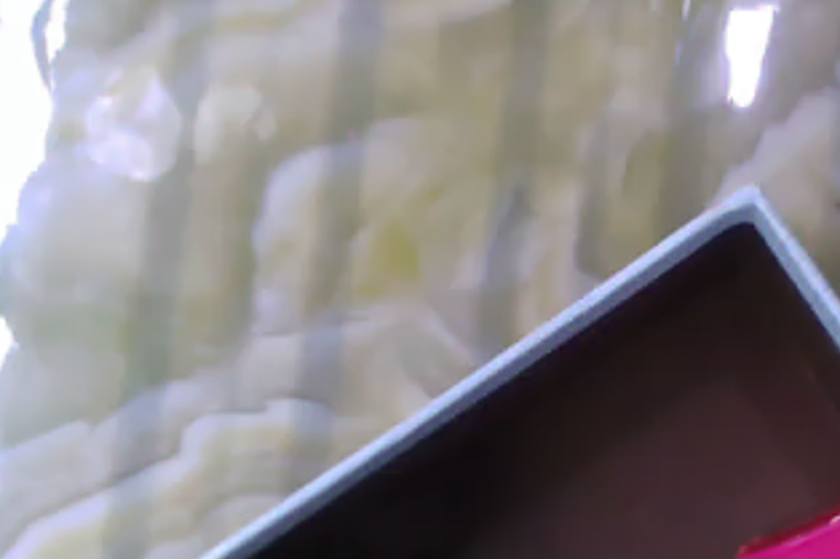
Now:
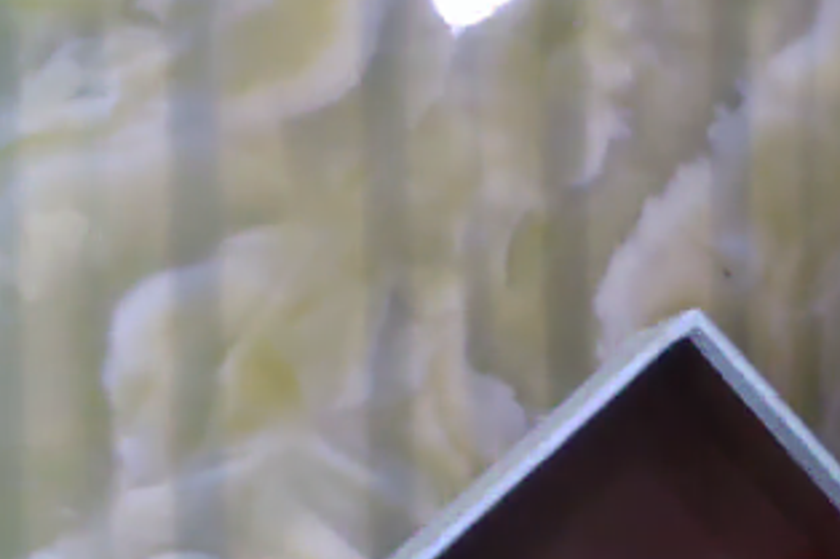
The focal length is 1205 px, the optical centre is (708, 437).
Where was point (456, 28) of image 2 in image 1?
out of view
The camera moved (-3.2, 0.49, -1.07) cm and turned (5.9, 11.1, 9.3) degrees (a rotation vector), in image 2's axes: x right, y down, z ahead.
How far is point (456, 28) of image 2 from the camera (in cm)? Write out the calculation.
Same point in image 1: out of view, so can't triangulate
Depth: about 27.3 cm
